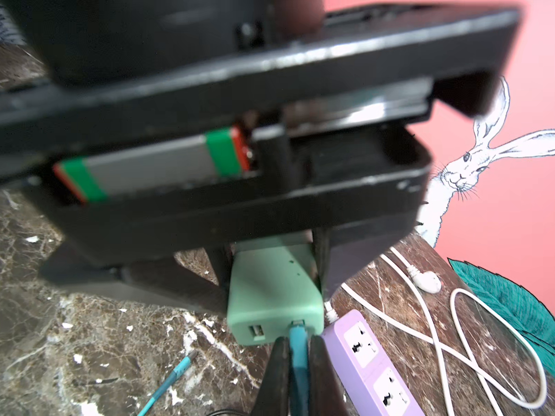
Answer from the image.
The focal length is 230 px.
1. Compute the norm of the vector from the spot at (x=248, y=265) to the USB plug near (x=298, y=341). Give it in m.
0.038 m
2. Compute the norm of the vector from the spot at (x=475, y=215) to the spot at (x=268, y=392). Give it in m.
0.579 m
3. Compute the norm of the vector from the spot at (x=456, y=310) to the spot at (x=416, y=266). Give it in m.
0.094 m
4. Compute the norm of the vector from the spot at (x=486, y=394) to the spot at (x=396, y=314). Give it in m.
0.158 m
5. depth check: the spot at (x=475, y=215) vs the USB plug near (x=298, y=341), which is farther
the spot at (x=475, y=215)
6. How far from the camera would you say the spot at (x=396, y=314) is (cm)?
33.2 cm
